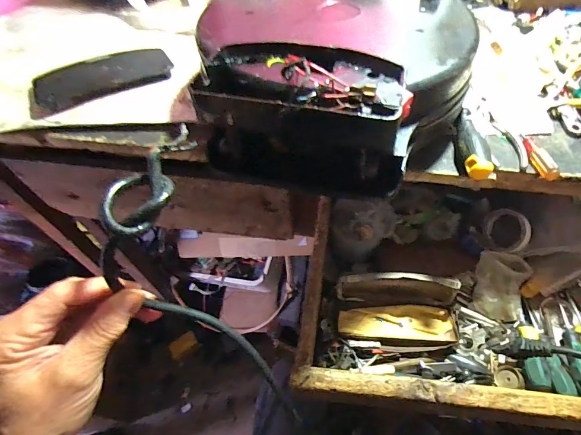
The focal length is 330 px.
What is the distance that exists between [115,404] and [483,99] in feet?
3.598

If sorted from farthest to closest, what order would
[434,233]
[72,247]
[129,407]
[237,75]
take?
[129,407], [72,247], [434,233], [237,75]

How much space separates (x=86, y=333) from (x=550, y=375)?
0.467 m

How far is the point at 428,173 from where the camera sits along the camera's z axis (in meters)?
0.344

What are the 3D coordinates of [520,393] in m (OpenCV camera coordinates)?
(0.216, 0.165, 0.292)

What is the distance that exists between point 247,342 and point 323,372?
82mm

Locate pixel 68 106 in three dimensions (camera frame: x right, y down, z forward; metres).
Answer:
(-0.274, -0.139, 0.450)

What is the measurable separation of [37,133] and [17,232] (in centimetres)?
113.7

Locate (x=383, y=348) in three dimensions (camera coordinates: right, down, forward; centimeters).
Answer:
(11.7, 16.2, 40.4)

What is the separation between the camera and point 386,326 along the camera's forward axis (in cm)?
42.5

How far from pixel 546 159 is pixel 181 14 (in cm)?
57.4

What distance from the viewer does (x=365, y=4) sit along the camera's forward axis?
365 millimetres

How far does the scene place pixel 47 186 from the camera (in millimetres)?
545

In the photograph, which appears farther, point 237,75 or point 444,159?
point 444,159

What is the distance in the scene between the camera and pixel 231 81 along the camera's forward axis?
0.295 m

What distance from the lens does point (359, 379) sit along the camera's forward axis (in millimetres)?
317

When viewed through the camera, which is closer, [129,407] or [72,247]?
[72,247]

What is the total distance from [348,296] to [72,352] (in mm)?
300

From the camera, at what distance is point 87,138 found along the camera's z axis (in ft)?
1.345

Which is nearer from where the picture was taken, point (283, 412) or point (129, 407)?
point (283, 412)

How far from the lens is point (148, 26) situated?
558mm

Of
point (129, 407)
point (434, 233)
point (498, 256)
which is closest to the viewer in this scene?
point (498, 256)

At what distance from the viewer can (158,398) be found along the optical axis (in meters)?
0.976
